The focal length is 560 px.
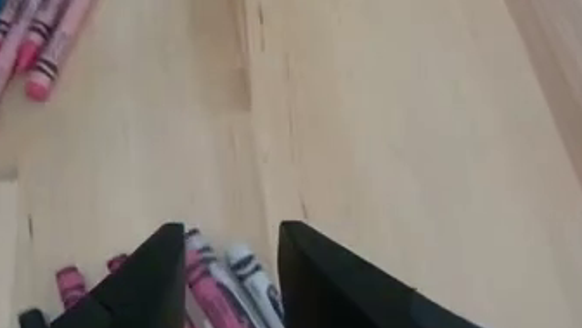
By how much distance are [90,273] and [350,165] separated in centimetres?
10.1

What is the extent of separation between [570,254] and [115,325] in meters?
0.181

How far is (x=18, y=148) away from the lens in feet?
0.680

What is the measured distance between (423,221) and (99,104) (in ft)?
0.426

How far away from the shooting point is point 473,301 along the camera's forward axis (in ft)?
0.645

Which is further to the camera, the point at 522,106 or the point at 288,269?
the point at 522,106

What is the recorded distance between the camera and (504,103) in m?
0.229

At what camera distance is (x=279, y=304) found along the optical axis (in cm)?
18.6

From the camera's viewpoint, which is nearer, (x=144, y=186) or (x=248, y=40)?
(x=144, y=186)

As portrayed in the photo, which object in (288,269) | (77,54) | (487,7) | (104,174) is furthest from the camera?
(487,7)

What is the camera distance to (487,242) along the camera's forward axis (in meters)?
0.205

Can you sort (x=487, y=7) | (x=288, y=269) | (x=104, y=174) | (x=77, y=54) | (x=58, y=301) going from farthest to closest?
(x=487, y=7), (x=77, y=54), (x=104, y=174), (x=58, y=301), (x=288, y=269)

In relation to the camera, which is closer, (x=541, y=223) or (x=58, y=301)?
(x=58, y=301)

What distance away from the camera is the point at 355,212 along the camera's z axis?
8.13 inches

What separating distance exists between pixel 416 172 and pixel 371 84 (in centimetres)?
4.0

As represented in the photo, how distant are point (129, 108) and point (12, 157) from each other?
5.0 cm

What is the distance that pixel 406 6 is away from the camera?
0.246m

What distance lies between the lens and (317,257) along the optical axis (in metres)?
0.090

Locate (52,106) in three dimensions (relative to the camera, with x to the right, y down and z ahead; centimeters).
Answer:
(-9.7, -2.3, 21.6)

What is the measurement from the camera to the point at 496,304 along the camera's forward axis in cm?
19.7

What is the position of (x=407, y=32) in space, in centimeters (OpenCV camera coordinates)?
(4.6, -5.4, 24.0)

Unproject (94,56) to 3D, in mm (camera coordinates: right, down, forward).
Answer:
(-83, -46, 227)

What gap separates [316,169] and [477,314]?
70 mm
